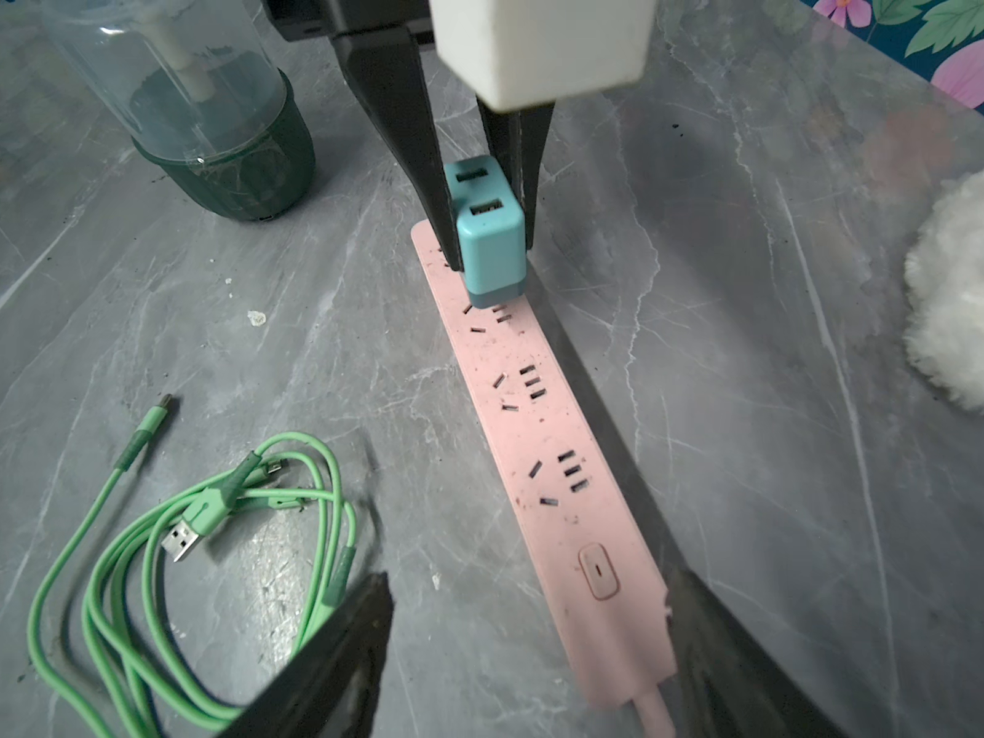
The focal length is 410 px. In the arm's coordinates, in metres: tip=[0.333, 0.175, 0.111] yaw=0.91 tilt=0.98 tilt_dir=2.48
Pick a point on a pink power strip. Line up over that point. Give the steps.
Pink power strip: at (552, 448)
Going straight down, the gripper lands at: (516, 602)
Error right in the picture ≈ 0.015 m
Error up in the picture ≈ 0.054 m
Picture right, in the arm's axes = (cos(yaw), sin(yaw)) = (cos(0.91), sin(0.91)) = (0.614, 0.790)
Picture up, in the arm's axes = (-sin(yaw), cos(yaw)) = (-0.790, 0.614)
Move = error right · picture right + error up · picture up = 0.015 · (0.614, 0.790) + 0.054 · (-0.790, 0.614) = (-0.033, 0.045) m
New position = tip + move = (0.333, 0.175) + (-0.033, 0.045) = (0.300, 0.220) m
Length of the move = √((-0.033)² + 0.045²) = 0.056 m
Already lined up (within 0.02 m)? 0.056 ≥ 0.02, so no
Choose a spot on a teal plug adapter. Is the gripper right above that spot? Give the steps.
Teal plug adapter: at (488, 248)
Going straight down, the gripper lands at: (516, 602)
Error right in the picture ≈ -0.012 m
Error up in the picture ≈ 0.108 m
Picture right, in the arm's axes = (cos(yaw), sin(yaw)) = (cos(0.91), sin(0.91)) = (0.614, 0.790)
Picture up, in the arm's axes = (-sin(yaw), cos(yaw)) = (-0.790, 0.614)
Move = error right · picture right + error up · picture up = -0.012 · (0.614, 0.790) + 0.108 · (-0.790, 0.614) = (-0.093, 0.057) m
New position = tip + move = (0.333, 0.175) + (-0.093, 0.057) = (0.240, 0.232) m
Length of the move = √((-0.093)² + 0.057²) = 0.109 m
Lined up (within 0.02 m)? 0.109 ≥ 0.02, so no
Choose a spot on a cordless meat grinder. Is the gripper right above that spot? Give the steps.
Cordless meat grinder: at (208, 115)
Going straight down, the gripper lands at: (516, 602)
Error right in the picture ≈ -0.165 m
Error up in the picture ≈ 0.205 m
Picture right, in the arm's axes = (cos(yaw), sin(yaw)) = (cos(0.91), sin(0.91)) = (0.614, 0.790)
Picture up, in the arm's axes = (-sin(yaw), cos(yaw)) = (-0.790, 0.614)
Move = error right · picture right + error up · picture up = -0.165 · (0.614, 0.790) + 0.205 · (-0.790, 0.614) = (-0.263, -0.004) m
New position = tip + move = (0.333, 0.175) + (-0.263, -0.004) = (0.070, 0.171) m
Length of the move = √((-0.263)² + (-0.004)²) = 0.263 m
Lined up (within 0.02 m)? 0.263 ≥ 0.02, so no
